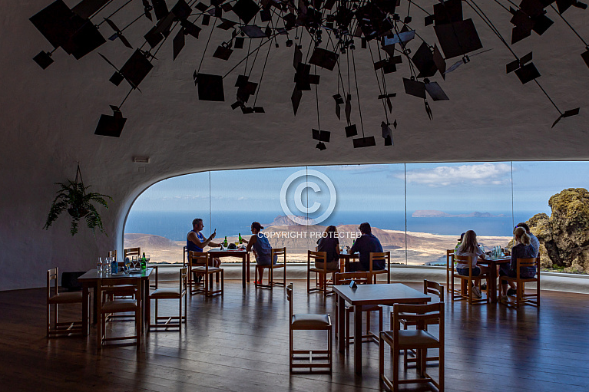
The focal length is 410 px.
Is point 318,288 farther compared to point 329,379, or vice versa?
point 318,288

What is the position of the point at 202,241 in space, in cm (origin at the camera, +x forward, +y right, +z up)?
(896, -197, -98)

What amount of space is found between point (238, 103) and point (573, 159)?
7786mm

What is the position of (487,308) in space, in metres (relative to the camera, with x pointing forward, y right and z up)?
(6.66, 3.18, -1.86)

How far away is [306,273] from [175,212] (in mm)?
3937

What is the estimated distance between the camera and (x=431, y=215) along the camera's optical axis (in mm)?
16798

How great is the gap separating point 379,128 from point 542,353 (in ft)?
16.0

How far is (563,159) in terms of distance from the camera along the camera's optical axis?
26.2ft

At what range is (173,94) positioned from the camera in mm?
7739

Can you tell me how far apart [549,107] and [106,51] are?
24.1 feet

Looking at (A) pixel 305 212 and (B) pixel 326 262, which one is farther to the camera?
(A) pixel 305 212

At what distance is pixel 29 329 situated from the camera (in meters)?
5.80

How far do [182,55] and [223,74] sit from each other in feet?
2.39

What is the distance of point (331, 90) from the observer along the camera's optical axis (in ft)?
24.8

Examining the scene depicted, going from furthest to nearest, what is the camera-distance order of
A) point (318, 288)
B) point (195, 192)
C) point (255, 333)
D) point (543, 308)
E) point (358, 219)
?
1. point (358, 219)
2. point (195, 192)
3. point (318, 288)
4. point (543, 308)
5. point (255, 333)

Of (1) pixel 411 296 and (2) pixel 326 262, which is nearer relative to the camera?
(1) pixel 411 296

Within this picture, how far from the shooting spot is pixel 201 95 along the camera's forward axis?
2.41m

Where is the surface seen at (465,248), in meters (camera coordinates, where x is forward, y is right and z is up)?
(7.31, 3.08, -0.95)

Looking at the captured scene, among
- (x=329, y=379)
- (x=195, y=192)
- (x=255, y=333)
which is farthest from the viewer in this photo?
(x=195, y=192)

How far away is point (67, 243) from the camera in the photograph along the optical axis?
9139 mm

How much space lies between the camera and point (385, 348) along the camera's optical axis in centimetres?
472

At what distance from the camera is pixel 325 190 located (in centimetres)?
1167

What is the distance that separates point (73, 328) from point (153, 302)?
1916mm
